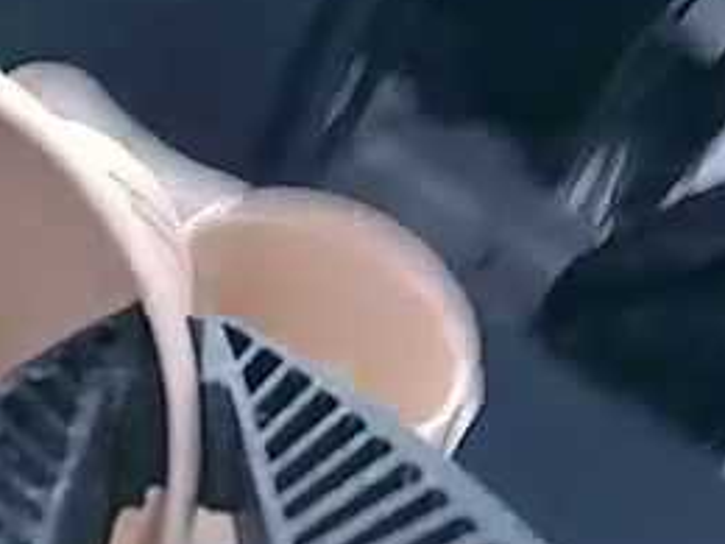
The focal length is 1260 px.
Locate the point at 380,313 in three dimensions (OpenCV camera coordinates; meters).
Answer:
(0.004, 0.010, 0.321)

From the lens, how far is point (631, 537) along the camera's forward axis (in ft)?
1.649

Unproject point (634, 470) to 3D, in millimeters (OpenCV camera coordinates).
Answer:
(106, 77, 525)

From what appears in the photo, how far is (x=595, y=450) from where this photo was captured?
0.524 meters

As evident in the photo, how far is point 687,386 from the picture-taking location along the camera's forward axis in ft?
4.175

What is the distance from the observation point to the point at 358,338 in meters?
0.325

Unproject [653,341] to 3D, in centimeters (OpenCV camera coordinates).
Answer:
(28.8, 6.7, 131.2)

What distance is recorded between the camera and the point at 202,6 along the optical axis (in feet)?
2.309

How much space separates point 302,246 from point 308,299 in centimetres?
1.5

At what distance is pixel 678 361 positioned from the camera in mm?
1284

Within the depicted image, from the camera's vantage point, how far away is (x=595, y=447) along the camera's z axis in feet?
1.724

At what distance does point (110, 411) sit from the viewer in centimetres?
11.6

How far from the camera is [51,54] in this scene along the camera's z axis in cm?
60.5
